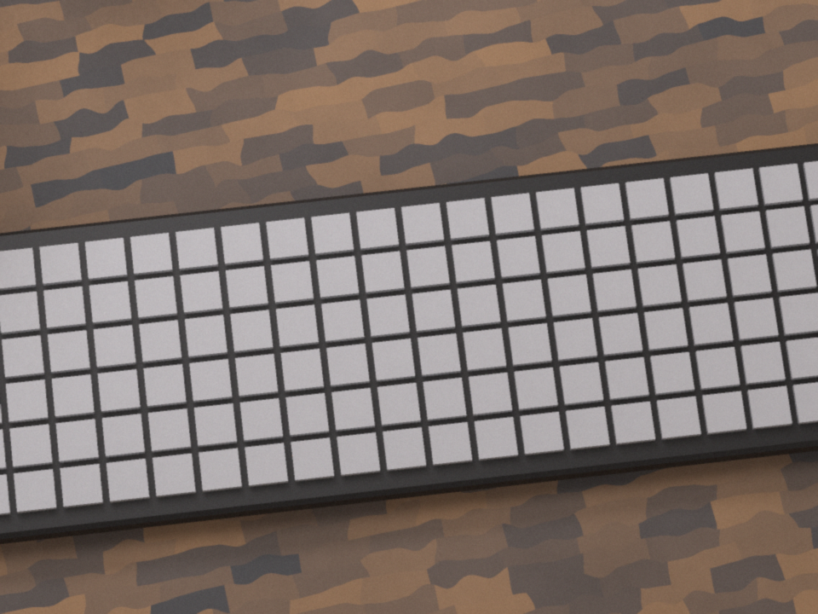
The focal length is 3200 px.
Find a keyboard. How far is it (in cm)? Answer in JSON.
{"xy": [408, 343], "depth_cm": 132.5}
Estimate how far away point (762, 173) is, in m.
1.35
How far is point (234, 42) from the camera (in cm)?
137.7
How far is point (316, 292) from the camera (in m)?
1.33
